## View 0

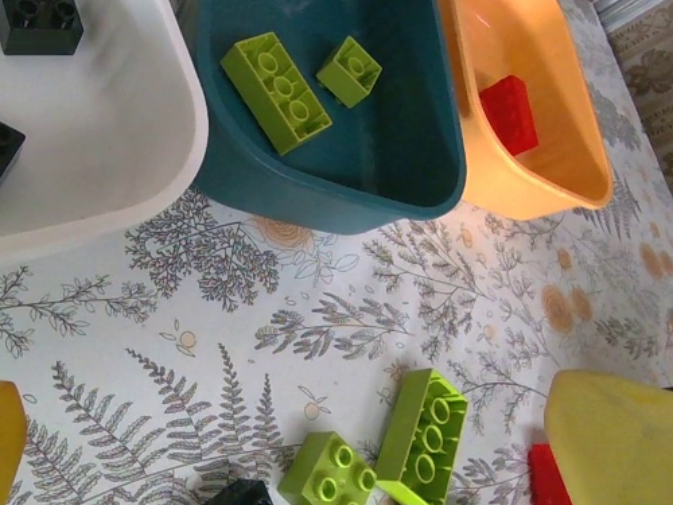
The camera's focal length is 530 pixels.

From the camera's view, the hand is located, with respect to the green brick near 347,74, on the left.
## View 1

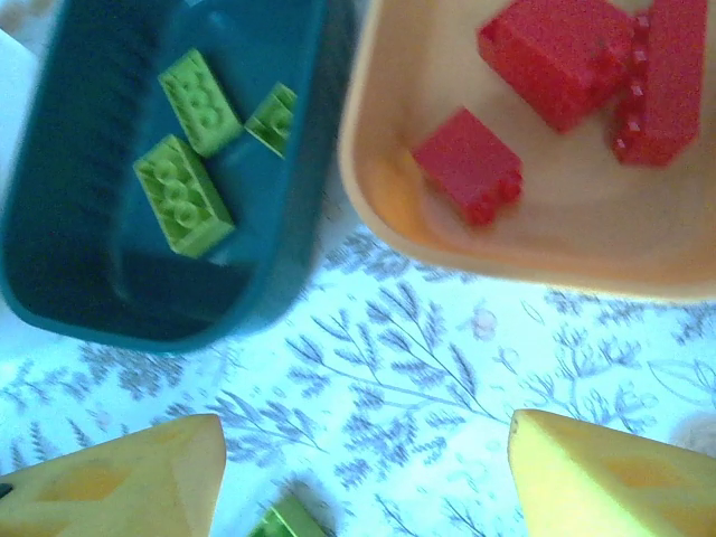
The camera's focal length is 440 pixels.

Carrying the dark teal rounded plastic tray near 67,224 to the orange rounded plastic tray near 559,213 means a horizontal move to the right in the frame.
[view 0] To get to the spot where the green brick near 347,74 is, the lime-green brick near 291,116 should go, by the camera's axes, 0.036 meters right, 0.033 meters up and 0.037 meters forward.
